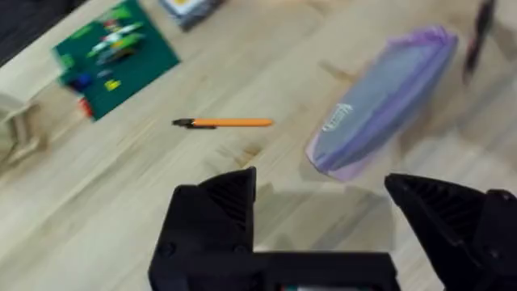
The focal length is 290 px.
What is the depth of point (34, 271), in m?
0.414
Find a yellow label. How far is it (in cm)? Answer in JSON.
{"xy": [111, 84], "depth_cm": 44.8}
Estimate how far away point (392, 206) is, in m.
0.375
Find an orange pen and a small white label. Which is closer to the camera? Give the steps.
Orange pen: pixel (211, 124), depth ≈ 41.8 cm
Small white label: pixel (343, 108), depth ≈ 33.2 cm
Comparison: 33.2 < 41.8
Closer to the camera: small white label
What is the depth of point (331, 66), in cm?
41.7
